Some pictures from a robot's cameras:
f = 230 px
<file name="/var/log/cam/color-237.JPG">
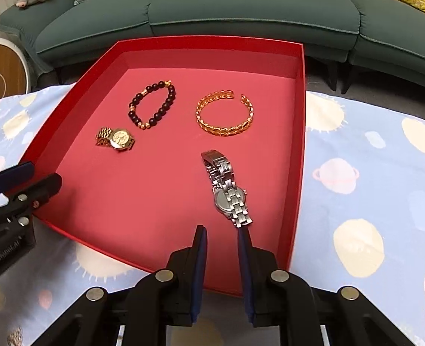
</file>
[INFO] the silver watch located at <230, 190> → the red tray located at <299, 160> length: 5.7 cm
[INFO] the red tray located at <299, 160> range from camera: 14.1 cm
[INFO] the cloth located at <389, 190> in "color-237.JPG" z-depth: 16.0 cm
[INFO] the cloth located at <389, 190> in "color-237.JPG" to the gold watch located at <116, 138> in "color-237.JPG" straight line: 26.1 cm
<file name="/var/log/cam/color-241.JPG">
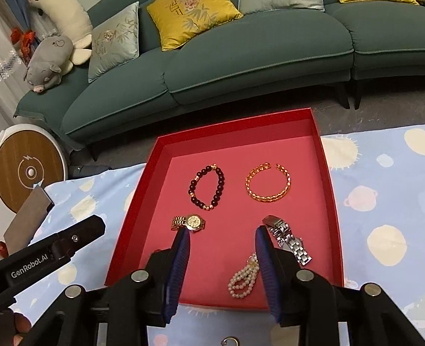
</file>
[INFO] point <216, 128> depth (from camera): 33.2 cm
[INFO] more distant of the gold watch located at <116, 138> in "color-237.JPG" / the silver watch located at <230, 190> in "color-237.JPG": The gold watch
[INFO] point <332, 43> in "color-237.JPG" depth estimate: 58.5 cm
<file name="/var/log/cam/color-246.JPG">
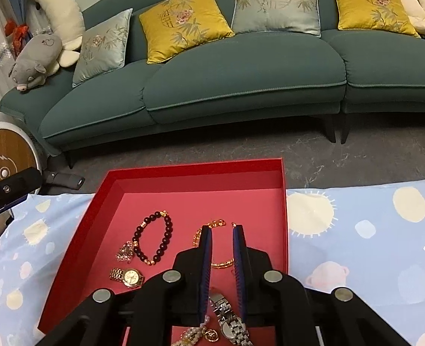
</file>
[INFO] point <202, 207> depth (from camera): 28.7 cm
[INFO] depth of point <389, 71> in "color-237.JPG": 58.8 cm
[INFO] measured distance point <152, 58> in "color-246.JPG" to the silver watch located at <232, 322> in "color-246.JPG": 108.2 cm
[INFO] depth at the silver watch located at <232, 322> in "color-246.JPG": 17.2 cm
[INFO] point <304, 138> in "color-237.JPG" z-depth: 14.5 cm
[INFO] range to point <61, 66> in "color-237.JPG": 91.1 cm
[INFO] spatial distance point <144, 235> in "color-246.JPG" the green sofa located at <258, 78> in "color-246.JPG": 58.3 cm
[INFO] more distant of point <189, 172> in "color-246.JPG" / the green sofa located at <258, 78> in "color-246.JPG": The green sofa located at <258, 78> in "color-246.JPG"
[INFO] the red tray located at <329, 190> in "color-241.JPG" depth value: 20.4 cm
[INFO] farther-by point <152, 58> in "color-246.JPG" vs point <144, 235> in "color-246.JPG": 69.2 cm
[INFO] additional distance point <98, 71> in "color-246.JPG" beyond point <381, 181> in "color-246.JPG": 41.3 cm
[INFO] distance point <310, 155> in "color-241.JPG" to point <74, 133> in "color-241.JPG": 118.6 cm
